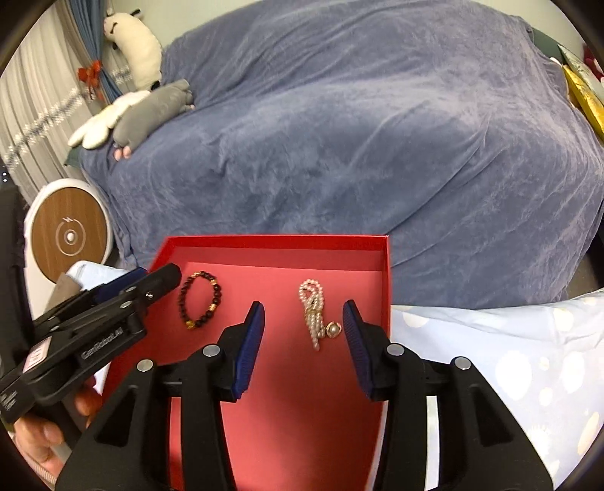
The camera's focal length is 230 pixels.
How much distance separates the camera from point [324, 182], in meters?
Close to 0.551 meters.
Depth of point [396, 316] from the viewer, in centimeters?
Roughly 17.8 centimeters.
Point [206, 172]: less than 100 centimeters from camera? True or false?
true
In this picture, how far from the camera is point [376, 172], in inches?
The depth is 19.5 inches.
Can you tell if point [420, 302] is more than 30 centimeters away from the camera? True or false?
true
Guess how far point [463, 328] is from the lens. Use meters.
I'd estimate 0.153 meters.
